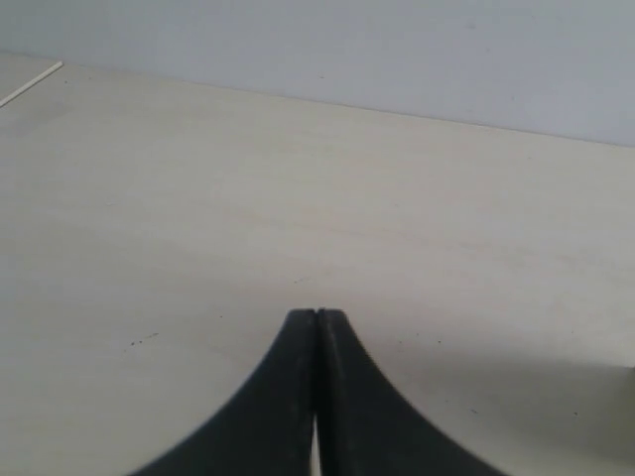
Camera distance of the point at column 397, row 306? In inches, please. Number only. 14.7
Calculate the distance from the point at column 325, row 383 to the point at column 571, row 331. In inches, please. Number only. 13.8
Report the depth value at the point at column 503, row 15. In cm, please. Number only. 58.9
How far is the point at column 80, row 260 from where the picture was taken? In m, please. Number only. 0.374
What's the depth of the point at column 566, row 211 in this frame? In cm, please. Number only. 51.4
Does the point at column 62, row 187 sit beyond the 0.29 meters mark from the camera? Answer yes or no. yes
